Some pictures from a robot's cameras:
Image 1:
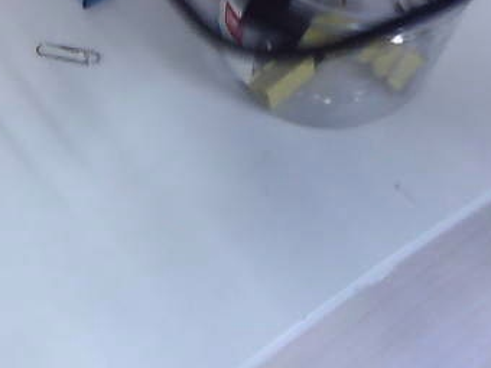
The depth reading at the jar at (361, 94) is 11.5 inches.
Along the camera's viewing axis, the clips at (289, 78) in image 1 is 10.6 inches out.
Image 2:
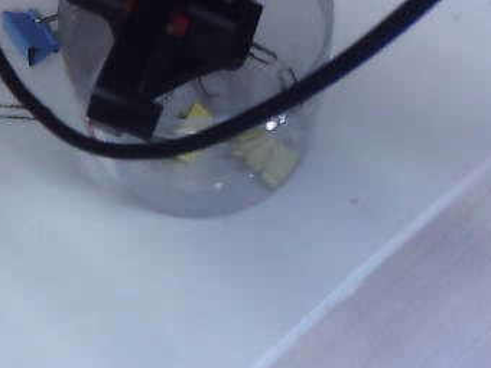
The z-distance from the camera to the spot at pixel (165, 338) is 9.7 inches.
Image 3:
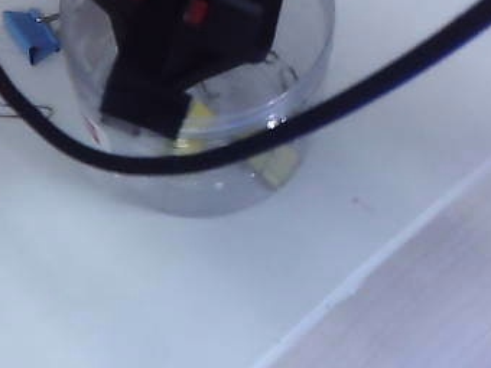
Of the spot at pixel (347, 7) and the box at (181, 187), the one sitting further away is the spot at pixel (347, 7).
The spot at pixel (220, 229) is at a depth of 10.6 inches.
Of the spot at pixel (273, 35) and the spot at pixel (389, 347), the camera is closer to the spot at pixel (273, 35).
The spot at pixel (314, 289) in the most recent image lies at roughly 10.2 inches from the camera.
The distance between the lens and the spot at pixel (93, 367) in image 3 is 9.4 inches.
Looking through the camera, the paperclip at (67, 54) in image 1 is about 11.4 inches away.
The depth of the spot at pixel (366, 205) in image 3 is 10.9 inches.
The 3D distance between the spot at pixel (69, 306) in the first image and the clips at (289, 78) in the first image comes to 4.9 inches.
